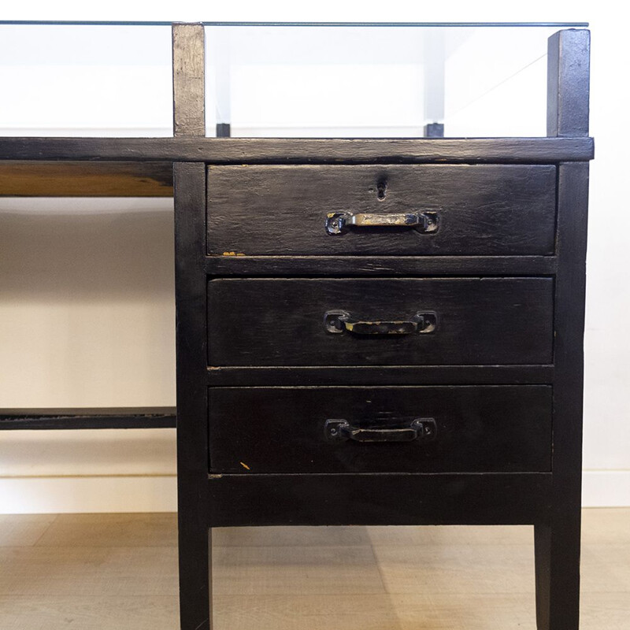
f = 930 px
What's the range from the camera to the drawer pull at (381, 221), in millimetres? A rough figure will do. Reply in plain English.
Close to 962 mm.
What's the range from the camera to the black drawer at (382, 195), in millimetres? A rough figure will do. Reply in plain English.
Close to 974 mm.
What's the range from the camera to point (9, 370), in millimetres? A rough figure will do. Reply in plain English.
Close to 1443 mm.
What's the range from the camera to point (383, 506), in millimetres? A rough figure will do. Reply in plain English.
Close to 984 mm.
